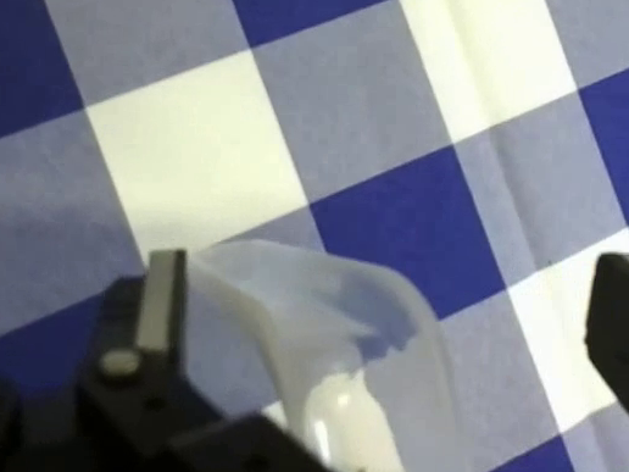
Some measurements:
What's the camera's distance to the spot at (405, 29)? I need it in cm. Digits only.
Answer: 23.9
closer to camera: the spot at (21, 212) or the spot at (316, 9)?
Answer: spot at (21, 212)
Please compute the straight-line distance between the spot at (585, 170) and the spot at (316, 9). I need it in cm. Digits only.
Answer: 9.0
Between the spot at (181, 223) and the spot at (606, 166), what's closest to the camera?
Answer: spot at (181, 223)
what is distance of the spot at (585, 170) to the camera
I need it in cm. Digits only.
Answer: 25.8
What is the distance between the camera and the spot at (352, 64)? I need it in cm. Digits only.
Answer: 23.2
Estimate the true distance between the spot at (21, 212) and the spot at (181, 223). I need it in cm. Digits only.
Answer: 3.7
